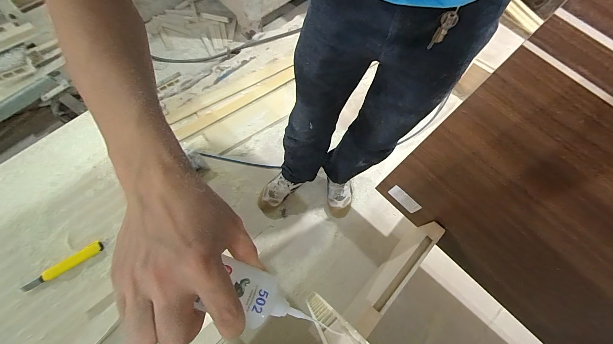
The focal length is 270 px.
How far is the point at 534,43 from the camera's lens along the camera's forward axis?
0.387 m

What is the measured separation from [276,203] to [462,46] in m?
0.814

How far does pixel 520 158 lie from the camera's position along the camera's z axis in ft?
1.682

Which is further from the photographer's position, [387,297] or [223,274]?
[387,297]

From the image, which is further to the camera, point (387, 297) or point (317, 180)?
point (317, 180)

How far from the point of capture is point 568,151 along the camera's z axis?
44.5 centimetres

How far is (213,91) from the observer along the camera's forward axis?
4.417 ft

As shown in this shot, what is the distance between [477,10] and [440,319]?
992mm

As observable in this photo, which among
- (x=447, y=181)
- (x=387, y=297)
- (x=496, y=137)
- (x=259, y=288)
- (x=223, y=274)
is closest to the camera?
(x=223, y=274)

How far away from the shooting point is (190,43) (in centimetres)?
173.6

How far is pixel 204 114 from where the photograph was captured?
131.3 cm

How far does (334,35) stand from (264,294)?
50.5 cm

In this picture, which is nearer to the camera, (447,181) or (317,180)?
(447,181)

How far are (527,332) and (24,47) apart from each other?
2.141 meters

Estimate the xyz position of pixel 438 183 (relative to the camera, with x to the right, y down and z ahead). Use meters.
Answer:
(0.350, 0.030, 0.718)

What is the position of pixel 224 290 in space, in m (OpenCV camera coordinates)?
(-0.060, 0.088, 0.199)

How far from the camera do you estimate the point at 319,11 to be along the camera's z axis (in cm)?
52.8

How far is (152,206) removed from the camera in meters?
0.206

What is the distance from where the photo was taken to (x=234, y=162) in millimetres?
1202

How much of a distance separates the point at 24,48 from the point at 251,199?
1.087 metres

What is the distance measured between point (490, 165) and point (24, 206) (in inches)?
46.40

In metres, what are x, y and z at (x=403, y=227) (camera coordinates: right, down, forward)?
(0.389, 0.224, 1.085)

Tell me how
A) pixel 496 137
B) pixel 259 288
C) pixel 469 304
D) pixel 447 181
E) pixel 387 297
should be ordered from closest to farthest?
pixel 259 288, pixel 496 137, pixel 447 181, pixel 387 297, pixel 469 304
